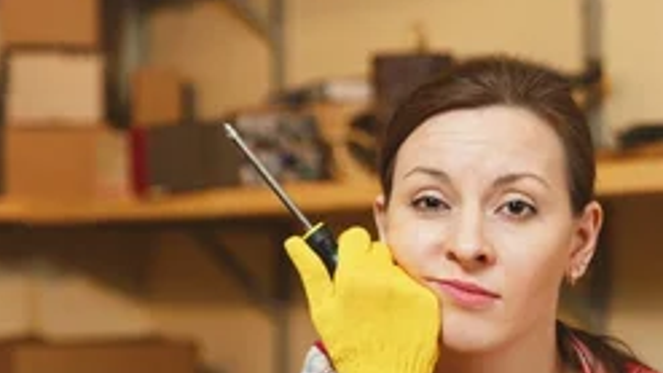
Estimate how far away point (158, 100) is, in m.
4.352
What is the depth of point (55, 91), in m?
4.301
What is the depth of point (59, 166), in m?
4.293
